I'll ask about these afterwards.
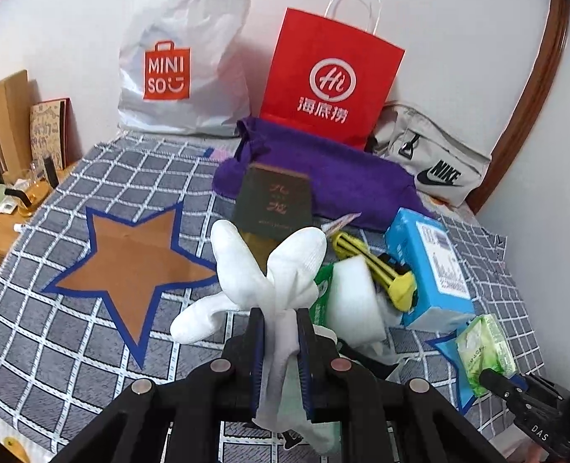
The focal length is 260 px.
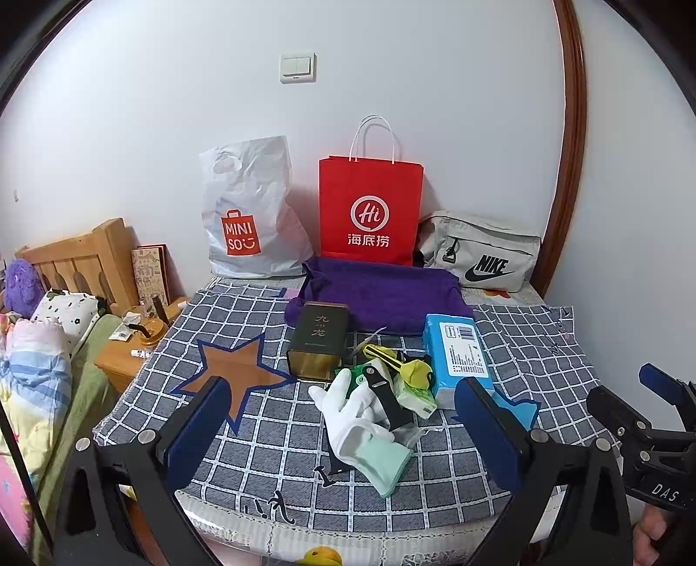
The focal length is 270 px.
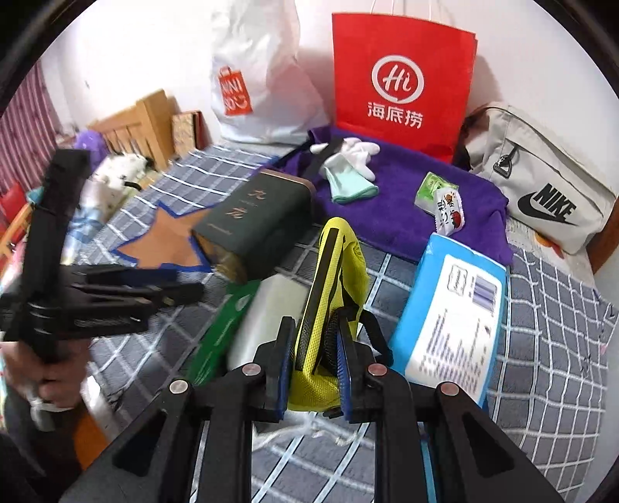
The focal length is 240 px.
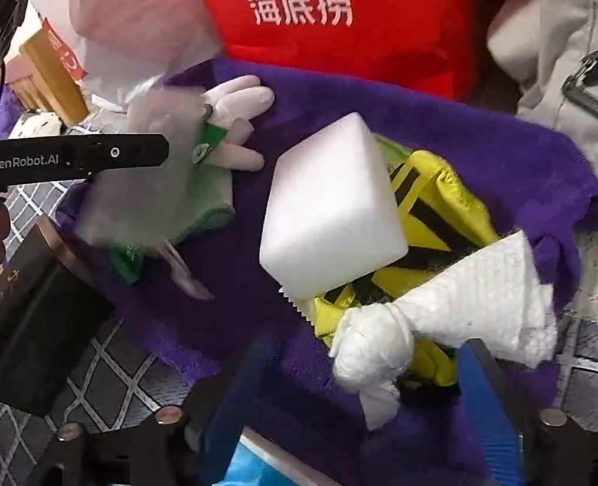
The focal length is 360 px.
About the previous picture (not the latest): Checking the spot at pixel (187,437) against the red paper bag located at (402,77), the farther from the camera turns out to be the red paper bag located at (402,77).
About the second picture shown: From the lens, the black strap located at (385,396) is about 30.8 cm away.
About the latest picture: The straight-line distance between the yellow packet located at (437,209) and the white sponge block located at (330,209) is 6.1 cm.
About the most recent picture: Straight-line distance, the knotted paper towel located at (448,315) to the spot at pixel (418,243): 4.7 cm.
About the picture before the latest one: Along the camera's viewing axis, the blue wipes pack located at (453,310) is 15.7 cm out.
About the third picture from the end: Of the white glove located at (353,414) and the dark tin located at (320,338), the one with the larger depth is the dark tin.
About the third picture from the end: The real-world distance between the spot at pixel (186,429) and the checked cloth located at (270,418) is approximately 29.0 cm.
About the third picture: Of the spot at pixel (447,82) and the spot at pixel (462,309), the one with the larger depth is the spot at pixel (447,82).
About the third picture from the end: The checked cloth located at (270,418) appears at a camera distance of 32.9 cm.
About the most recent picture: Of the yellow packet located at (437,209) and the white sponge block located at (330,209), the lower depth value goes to the white sponge block.
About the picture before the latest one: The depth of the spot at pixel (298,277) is 24.9 cm.
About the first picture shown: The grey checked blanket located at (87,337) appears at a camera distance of 15.9 cm.
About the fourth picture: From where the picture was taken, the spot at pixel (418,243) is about 15.3 cm away.
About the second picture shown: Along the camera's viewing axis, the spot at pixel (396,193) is 54.2 cm out.
